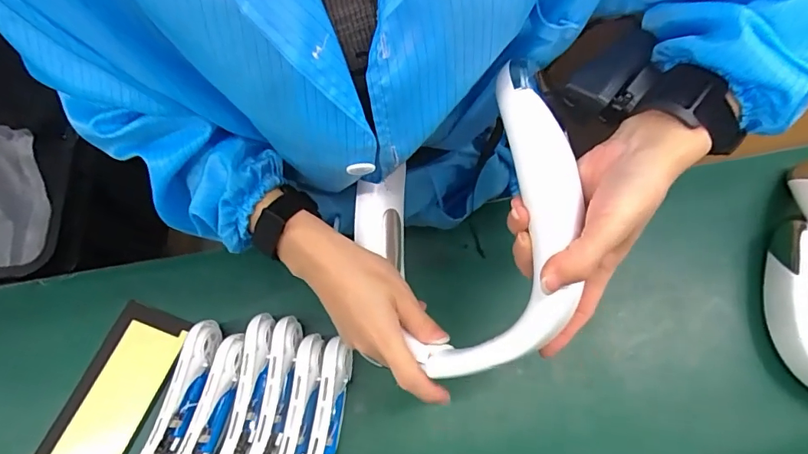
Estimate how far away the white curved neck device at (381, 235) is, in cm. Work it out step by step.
Endpoints: (509, 63), (430, 377)
Real span ≈ 24.4 cm
Apparent span = √((509 - 430)² + (377 - 63)²) = 324 px
Focal length ≈ 470 px
Depth = focal length · real span / apparent span = 470 · 24.4 / 324 = 35.4 cm
